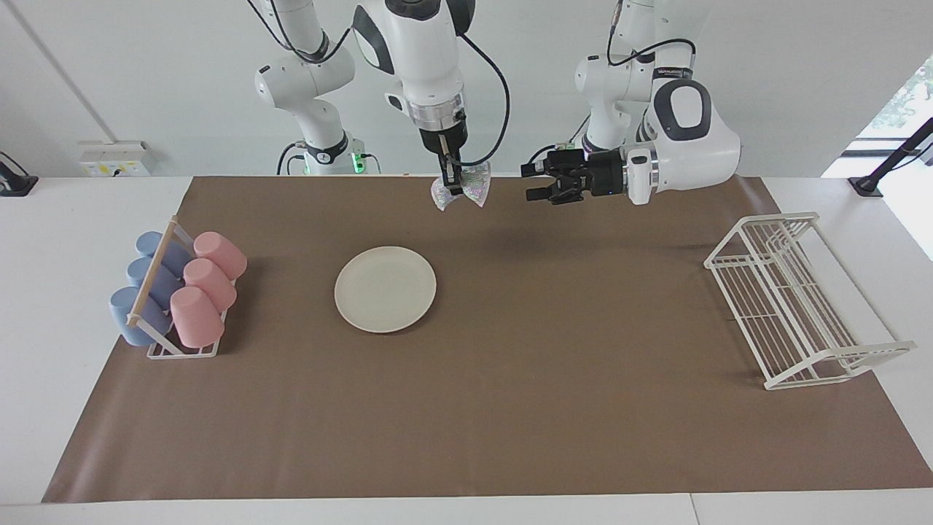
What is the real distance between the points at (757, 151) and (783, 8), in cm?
66.5
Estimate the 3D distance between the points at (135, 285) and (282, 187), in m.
0.466
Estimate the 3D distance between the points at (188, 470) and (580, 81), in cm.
120.7
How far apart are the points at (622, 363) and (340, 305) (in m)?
0.618
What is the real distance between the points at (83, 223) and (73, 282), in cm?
18.5
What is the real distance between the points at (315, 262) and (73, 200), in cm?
69.0
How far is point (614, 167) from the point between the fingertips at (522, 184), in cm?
15.6
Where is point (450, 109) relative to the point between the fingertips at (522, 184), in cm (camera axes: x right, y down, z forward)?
-12.2, -7.7, -15.9
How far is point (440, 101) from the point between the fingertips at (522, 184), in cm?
23.8
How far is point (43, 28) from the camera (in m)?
1.475
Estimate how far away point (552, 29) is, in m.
1.553
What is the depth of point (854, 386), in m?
0.915
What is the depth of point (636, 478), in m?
0.801
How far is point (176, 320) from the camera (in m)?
0.828
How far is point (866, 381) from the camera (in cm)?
91.9
